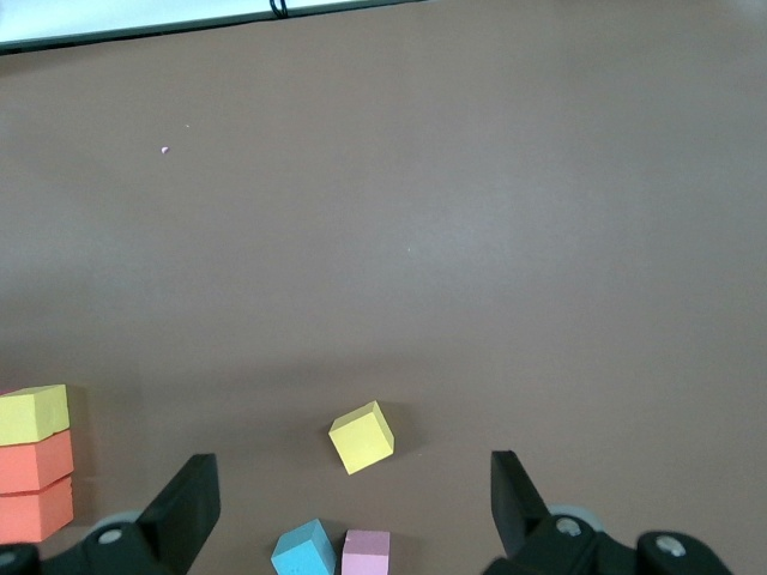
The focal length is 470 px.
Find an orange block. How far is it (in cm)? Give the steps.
Location: (30, 466)
Edge pixels: (30, 443), (41, 488)
Size in the image = √((41 − 30)² + (488 − 443)²) = 46 px
Physical size ≈ 6.2 cm
Depth = focal length × physical size / size in the image = 470 × 6.2 / 46 = 63.3 cm
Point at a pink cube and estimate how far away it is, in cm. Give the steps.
Location: (366, 548)
Edge pixels: (343, 552), (389, 554)
Size in the image = √((389 − 343)² + (554 − 552)²) = 46 px
Physical size ≈ 5.9 cm
Depth = focal length × physical size / size in the image = 470 × 5.9 / 46 = 60.3 cm
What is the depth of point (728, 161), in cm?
61.6
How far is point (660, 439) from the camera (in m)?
0.63
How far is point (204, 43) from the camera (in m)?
0.64
